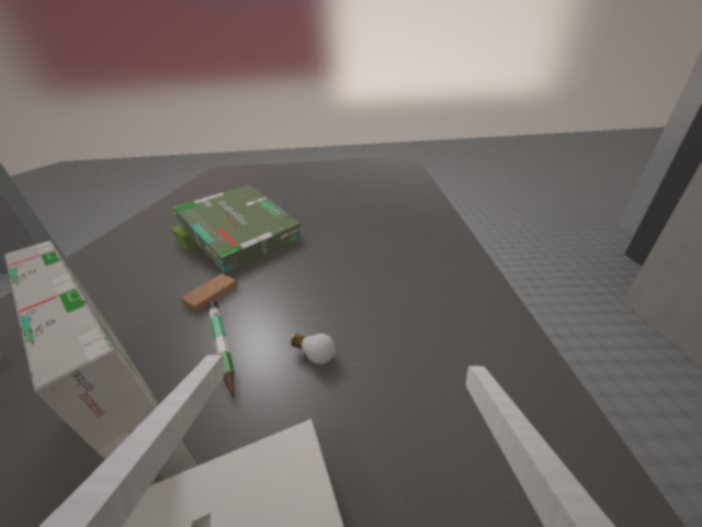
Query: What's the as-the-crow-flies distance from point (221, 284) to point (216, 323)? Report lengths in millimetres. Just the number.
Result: 65
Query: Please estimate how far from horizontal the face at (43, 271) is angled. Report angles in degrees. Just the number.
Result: 0
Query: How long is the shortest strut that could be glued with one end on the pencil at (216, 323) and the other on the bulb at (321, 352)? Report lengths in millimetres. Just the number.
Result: 48
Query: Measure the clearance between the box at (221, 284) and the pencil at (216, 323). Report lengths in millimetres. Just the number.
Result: 6
